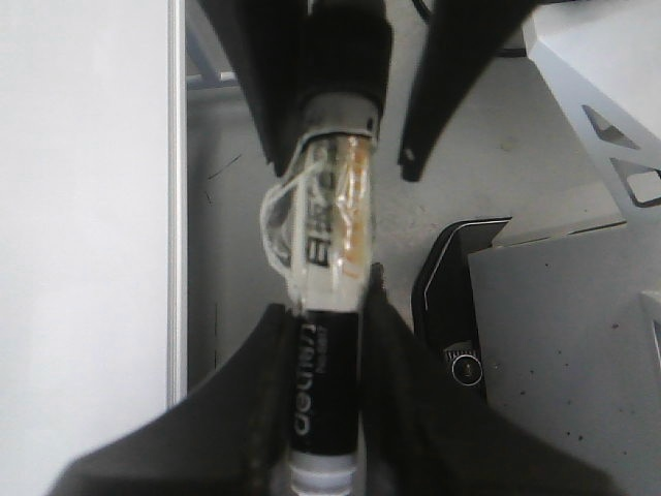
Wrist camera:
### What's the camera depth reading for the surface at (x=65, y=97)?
35.3 cm.

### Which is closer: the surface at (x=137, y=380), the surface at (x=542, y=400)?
The surface at (x=137, y=380).

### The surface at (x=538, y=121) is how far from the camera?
111.9 cm.

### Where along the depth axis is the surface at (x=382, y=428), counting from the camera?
8.7 cm.

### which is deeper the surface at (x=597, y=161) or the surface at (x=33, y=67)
The surface at (x=597, y=161).

